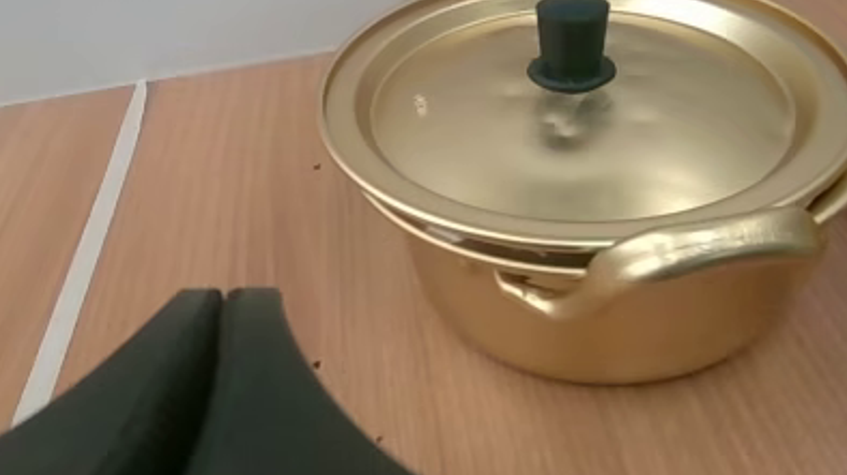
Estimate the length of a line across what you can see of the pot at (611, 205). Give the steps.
Physical size: about 15.8 cm
Edges: (424, 285), (788, 14)
Size in pixels = sqrt((788 - 424)^2 + (285 - 14)^2) = 454 px
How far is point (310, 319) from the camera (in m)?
0.313
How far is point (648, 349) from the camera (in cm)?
24.2
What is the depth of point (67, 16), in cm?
48.0
